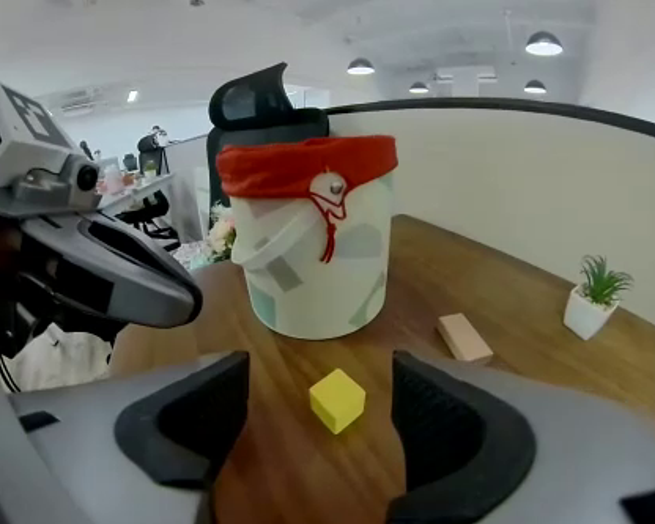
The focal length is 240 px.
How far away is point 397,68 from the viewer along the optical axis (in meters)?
4.584

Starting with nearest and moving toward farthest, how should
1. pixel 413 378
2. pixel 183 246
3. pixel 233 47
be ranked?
pixel 413 378, pixel 183 246, pixel 233 47

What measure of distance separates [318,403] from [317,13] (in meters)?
5.500

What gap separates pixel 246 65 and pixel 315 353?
482.4 cm

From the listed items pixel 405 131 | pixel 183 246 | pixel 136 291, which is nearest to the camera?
pixel 136 291

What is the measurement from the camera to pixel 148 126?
3417mm

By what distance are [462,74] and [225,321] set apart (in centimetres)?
644.1

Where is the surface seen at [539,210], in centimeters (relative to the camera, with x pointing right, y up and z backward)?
(40.0, 8.7, -35.7)

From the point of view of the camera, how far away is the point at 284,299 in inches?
8.92

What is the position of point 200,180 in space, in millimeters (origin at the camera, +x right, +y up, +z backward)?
(-634, 400, -1050)

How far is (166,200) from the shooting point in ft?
6.858

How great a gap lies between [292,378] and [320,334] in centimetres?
5.3

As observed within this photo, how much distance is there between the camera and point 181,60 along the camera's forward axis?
2588mm

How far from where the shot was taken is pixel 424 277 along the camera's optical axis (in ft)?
1.115

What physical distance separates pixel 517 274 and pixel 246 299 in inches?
16.13

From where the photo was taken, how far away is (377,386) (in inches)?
7.83

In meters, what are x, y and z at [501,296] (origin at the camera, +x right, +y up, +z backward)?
(0.235, -0.052, -0.285)

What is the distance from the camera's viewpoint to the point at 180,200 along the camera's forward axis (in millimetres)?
1885

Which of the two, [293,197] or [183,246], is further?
[183,246]

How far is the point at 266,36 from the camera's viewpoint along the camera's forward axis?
3096 millimetres

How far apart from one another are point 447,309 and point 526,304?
116 millimetres

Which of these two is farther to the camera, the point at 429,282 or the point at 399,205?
the point at 399,205

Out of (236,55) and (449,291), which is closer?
(449,291)
